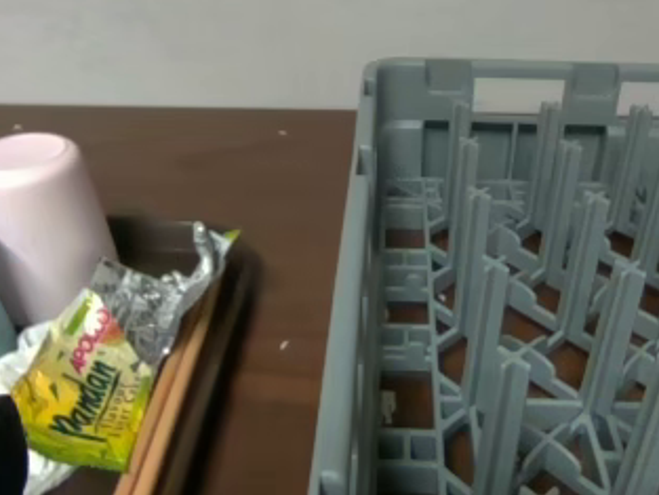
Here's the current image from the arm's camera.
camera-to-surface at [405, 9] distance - 554 mm
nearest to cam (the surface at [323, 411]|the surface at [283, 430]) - The surface at [323, 411]
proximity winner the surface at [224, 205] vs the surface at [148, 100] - The surface at [224, 205]
